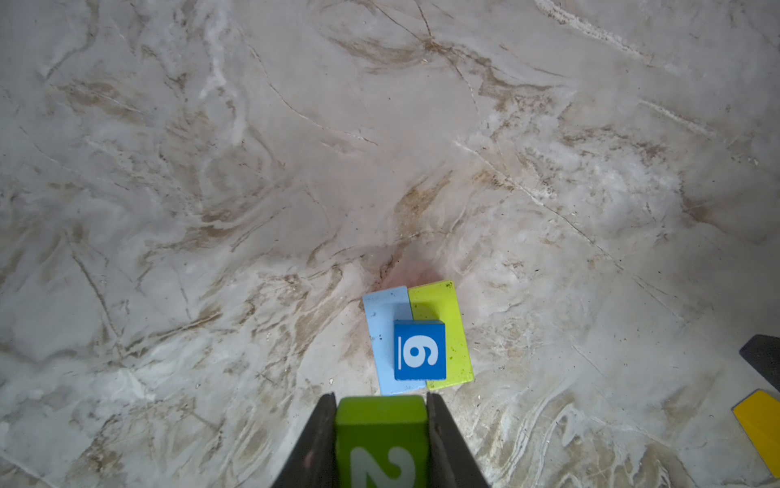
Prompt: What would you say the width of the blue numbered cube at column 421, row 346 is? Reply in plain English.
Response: The blue numbered cube at column 421, row 346 has a width of 0.030 meters.

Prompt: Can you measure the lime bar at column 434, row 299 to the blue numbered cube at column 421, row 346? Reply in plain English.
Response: In the real scene, the lime bar at column 434, row 299 and the blue numbered cube at column 421, row 346 are separated by 0.030 meters, point to point.

